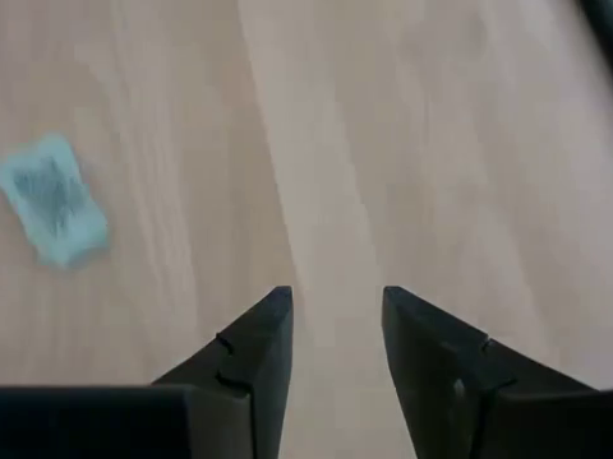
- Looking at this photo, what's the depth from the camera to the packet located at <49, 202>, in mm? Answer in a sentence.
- Along the camera's viewing axis, the packet located at <49, 202> is 169 millimetres out.
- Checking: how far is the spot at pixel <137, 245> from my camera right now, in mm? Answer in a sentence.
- In this image, the depth of the spot at pixel <137, 245> is roughly 179 millimetres.
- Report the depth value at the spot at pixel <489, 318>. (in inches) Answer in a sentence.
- The distance between the lens and the spot at pixel <489, 318> is 9.0 inches.
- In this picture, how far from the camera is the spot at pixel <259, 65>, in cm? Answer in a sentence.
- The estimated depth of the spot at pixel <259, 65> from the camera is 23.2 centimetres.
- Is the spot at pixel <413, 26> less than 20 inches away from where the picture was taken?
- Yes.
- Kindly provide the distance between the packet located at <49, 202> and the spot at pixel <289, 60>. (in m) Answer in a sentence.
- The segment joining the packet located at <49, 202> and the spot at pixel <289, 60> has a length of 0.149 metres.
